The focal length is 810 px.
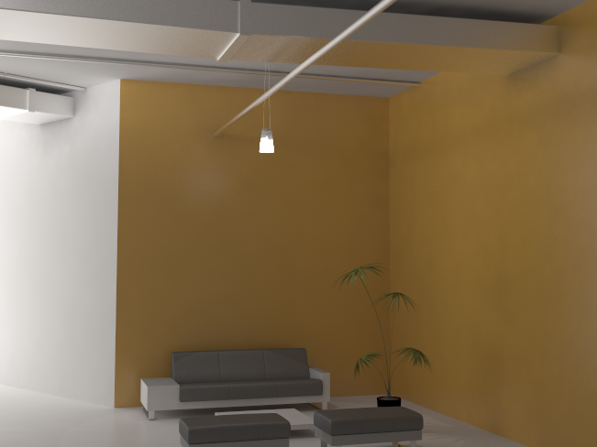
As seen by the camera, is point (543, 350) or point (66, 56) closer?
point (543, 350)

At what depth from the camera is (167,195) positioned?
11378mm

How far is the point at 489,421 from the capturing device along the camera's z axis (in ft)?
31.1

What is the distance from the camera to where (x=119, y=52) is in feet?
32.3

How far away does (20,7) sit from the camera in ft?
22.1

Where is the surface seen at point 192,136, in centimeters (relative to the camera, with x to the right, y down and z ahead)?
(-151, -123, 1152)

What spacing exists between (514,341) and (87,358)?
19.5ft

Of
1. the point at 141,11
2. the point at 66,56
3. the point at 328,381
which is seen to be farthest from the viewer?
the point at 328,381

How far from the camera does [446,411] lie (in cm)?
1051

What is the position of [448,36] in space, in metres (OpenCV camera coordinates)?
(1.47, -1.83, 7.88)

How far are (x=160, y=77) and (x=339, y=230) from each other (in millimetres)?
3422

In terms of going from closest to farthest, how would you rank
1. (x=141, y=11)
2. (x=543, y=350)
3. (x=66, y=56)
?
(x=141, y=11) < (x=543, y=350) < (x=66, y=56)

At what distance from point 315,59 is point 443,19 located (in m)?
1.52

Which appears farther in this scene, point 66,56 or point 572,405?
point 66,56

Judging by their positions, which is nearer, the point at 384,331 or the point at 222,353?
the point at 222,353

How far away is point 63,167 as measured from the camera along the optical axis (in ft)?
39.9

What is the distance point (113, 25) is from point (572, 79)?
446 cm

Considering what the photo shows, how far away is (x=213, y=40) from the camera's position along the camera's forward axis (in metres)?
7.53

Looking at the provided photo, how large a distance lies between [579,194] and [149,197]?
5.89 metres

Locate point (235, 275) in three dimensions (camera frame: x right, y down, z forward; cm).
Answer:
(-90, 74, 1161)

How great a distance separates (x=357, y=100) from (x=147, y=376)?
16.6ft

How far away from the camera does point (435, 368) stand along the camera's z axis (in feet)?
35.5

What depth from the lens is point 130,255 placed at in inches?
441
